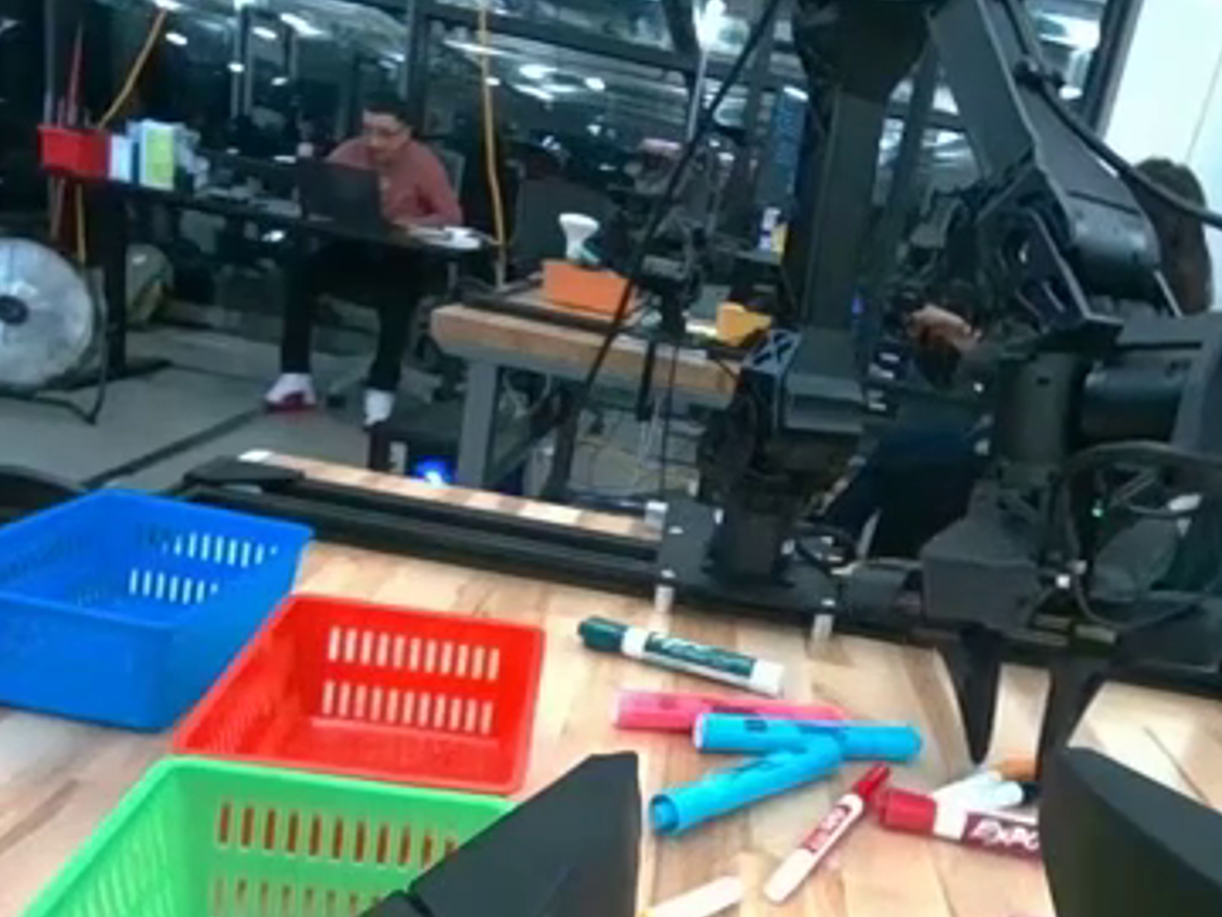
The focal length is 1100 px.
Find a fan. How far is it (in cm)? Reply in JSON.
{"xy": [8, 310], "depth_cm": 336.8}
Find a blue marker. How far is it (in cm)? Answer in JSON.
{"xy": [687, 806], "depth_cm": 47.0}
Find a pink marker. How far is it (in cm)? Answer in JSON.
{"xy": [650, 711], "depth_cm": 55.9}
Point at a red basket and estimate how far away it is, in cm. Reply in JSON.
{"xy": [371, 691], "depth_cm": 50.1}
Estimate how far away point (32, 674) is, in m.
0.447
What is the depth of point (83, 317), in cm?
340.6
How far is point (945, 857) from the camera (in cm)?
49.5
